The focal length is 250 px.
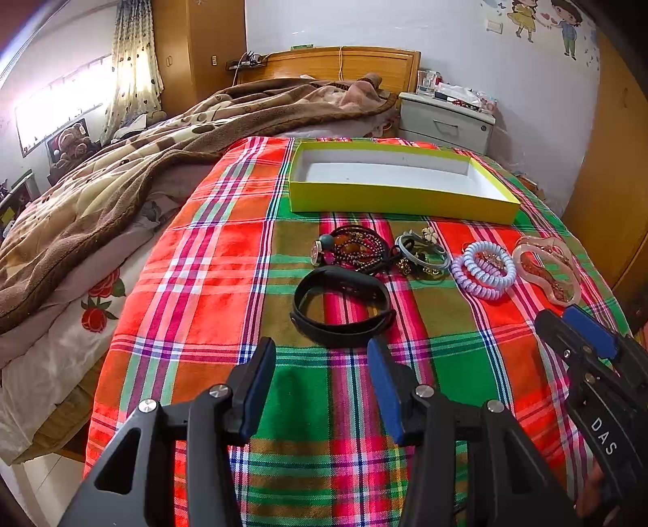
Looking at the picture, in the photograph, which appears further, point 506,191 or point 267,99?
point 267,99

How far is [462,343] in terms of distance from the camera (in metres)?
0.142

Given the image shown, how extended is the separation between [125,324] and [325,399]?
0.156 metres

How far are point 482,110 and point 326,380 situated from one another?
118.7 cm

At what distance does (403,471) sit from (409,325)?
3.63 inches

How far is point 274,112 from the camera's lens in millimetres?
565

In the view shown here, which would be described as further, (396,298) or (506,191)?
(506,191)

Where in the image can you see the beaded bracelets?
[357, 247]

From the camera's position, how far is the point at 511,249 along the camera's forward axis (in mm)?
211

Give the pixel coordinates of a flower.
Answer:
[423, 253]

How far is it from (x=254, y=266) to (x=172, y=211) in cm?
38.0

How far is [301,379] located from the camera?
0.130 meters

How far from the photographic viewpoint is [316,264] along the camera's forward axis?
18.7 centimetres

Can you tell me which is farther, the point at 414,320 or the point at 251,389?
the point at 414,320

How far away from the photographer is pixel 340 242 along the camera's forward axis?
201 millimetres

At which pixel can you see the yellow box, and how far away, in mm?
(401, 203), 233 mm

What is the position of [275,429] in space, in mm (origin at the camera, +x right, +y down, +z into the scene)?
(-23, 77, 110)

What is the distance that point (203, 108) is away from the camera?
962 millimetres

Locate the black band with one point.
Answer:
[342,306]

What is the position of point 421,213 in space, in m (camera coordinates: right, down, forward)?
(0.106, -0.069, 0.242)

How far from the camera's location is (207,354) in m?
0.138
